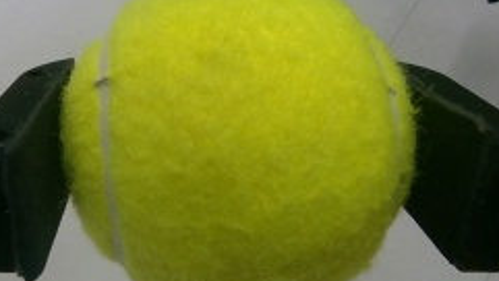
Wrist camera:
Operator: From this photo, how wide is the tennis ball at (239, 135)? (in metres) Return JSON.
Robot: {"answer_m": 0.052}
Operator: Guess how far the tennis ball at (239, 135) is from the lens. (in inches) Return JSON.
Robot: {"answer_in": 2.2}
